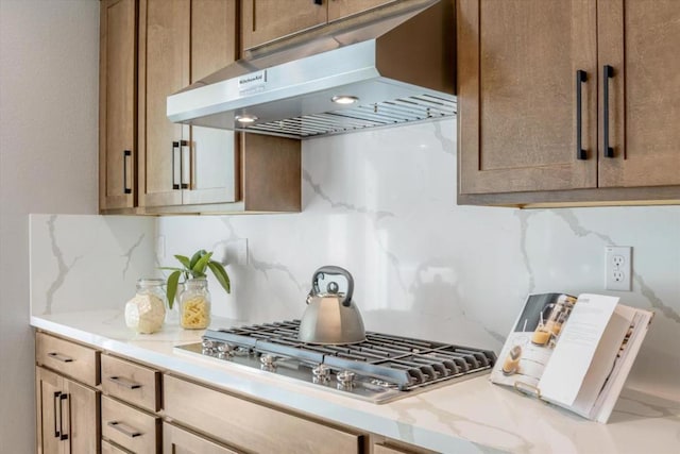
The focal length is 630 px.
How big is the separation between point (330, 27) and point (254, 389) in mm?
1011

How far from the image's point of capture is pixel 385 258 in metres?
2.06

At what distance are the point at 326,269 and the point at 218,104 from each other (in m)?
0.57

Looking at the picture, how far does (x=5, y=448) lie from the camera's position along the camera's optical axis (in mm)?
2707

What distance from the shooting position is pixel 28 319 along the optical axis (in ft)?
9.07

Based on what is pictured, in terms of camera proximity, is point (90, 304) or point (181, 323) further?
point (90, 304)

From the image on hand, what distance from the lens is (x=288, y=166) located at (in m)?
2.31

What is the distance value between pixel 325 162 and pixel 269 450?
3.58ft

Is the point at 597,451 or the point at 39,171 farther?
the point at 39,171

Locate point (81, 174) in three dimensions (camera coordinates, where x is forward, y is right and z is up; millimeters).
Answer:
(2912, -1204, 242)

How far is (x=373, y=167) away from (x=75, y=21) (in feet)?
5.67

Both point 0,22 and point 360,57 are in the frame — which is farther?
point 0,22

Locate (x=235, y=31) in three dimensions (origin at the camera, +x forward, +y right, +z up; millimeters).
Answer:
(2119, -355, 662)

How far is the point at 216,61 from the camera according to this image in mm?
2213

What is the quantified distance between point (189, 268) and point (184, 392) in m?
0.80

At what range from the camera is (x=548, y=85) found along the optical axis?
1311 mm

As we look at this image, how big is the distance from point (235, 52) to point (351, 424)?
4.45ft

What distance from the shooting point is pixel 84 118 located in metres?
2.92

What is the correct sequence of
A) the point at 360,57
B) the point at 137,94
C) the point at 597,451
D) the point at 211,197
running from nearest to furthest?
the point at 597,451 → the point at 360,57 → the point at 211,197 → the point at 137,94

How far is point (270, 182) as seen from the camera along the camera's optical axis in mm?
2244

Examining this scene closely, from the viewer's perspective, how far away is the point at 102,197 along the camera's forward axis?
2.93 meters

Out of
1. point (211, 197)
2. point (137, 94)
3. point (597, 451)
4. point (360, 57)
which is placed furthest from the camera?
point (137, 94)

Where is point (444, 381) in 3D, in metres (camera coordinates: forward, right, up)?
(1.49, 0.25, -0.37)
